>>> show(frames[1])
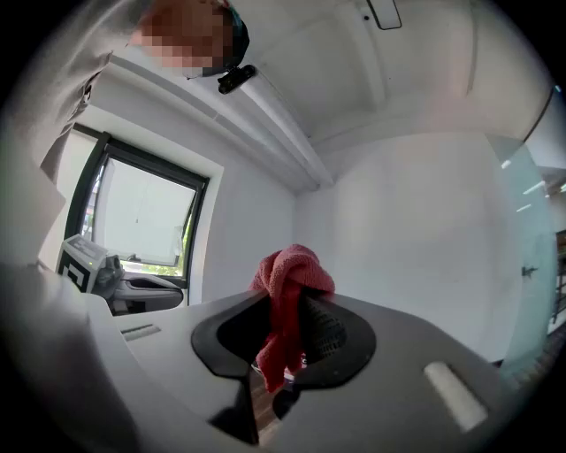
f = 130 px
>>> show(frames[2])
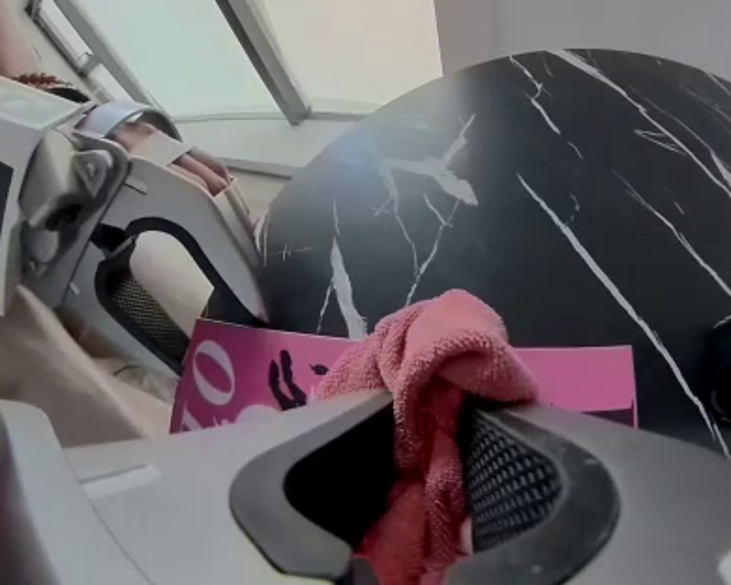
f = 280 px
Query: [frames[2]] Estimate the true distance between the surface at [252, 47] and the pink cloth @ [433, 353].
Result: 142.6 cm
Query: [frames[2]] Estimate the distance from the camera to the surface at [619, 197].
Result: Its depth is about 13.4 cm.
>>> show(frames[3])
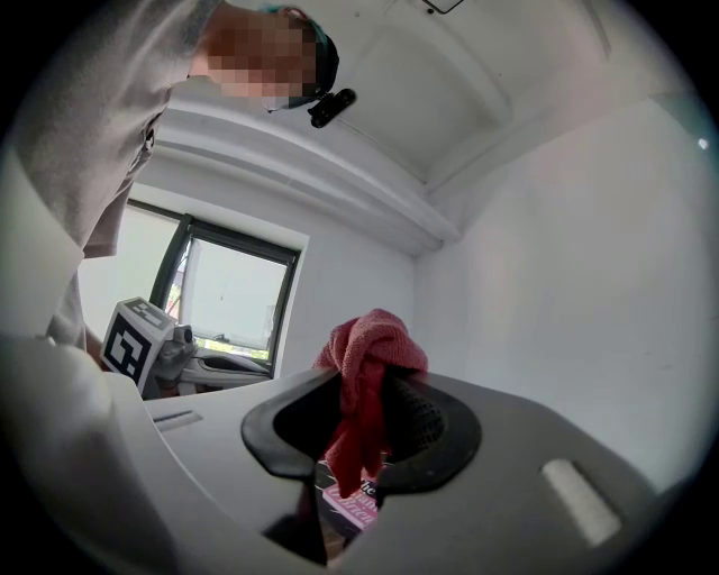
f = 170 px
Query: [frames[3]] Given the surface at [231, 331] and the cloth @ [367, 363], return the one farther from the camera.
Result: My answer is the surface at [231, 331].
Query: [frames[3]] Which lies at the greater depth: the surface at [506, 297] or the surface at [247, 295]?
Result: I'd go with the surface at [247, 295].
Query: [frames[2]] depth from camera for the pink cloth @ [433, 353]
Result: It's 8.9 cm away.
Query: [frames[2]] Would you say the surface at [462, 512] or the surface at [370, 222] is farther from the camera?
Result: The surface at [370, 222] is the more distant one.
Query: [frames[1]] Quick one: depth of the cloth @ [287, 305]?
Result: 9.7 cm.
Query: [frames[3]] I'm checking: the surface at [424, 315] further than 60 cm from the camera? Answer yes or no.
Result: Yes.
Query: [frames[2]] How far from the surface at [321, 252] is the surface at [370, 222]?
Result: 4.0 cm
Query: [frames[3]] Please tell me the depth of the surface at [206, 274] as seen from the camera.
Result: About 104.3 cm from the camera.
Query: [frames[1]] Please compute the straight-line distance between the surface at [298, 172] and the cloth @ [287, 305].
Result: ~136.8 cm
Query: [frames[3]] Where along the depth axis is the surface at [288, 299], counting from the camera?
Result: About 119.6 cm from the camera.
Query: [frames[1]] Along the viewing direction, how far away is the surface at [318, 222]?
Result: 148.2 cm.
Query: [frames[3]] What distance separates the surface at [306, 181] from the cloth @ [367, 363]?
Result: About 108.4 cm.
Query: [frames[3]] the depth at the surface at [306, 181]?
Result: 88.9 cm or so.
